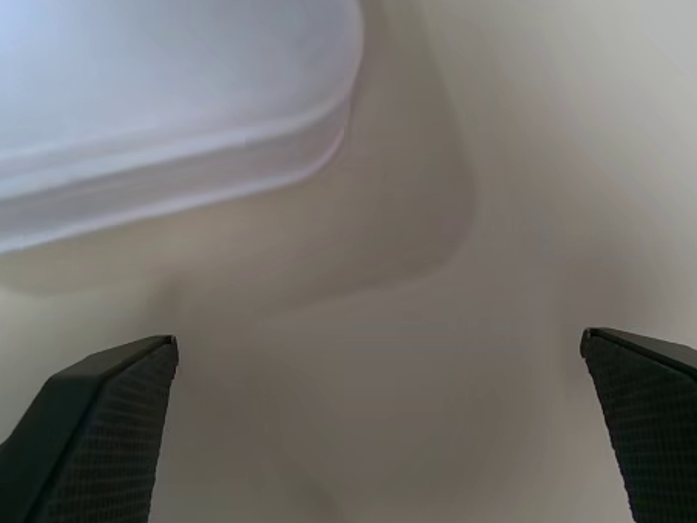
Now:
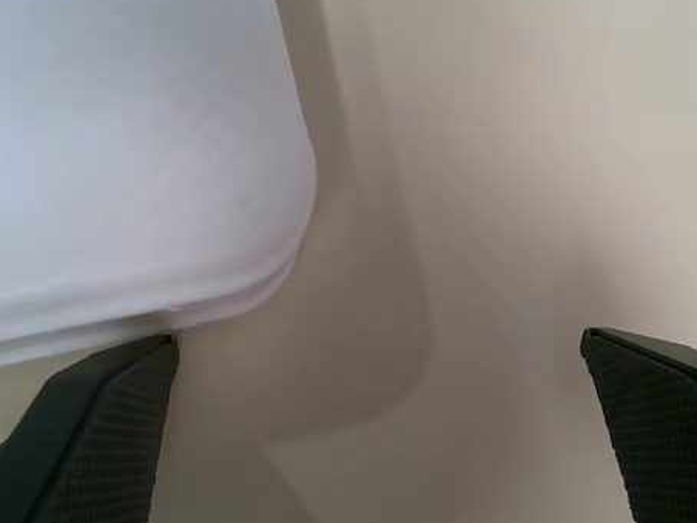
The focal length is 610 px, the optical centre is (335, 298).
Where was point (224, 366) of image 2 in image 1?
[278, 244]
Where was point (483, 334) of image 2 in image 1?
[521, 211]
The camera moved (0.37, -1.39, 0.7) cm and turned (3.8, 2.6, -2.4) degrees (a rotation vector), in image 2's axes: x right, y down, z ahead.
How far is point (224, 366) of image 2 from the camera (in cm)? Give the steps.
Match in image 1: (278, 244)
Lens distortion: small
Without the rotation = (278, 244) rotated by (-3.8, -2.6, 2.4) degrees = (252, 281)
Disparity in y = 281 - 366 = -85 px
Pixels from centre = 281 - 298 = -17 px
Depth = (focal length * move down - pixels from centre * move ahead) / disparity = (610 * (-1.39) - (-17) * 0.7) / (-85) = (-847.9 - (-11.9)) / (-85) = -836 / (-85) = 9.8 cm
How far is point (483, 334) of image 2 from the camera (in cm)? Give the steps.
Match in image 1: (521, 211)
Lens distortion: small
Without the rotation = (521, 211) rotated by (-3.8, -2.6, 2.4) degrees = (493, 260)
Disparity in y = 260 - 334 = -74 px
Pixels from centre = 260 - 298 = -38 px
Depth = (focal length * move down - pixels from centre * move ahead) / disparity = (610 * (-1.39) - (-38) * 0.7) / (-74) = (-847.9 - (-26.6)) / (-74) = -821.3 / (-74) = 11.1 cm
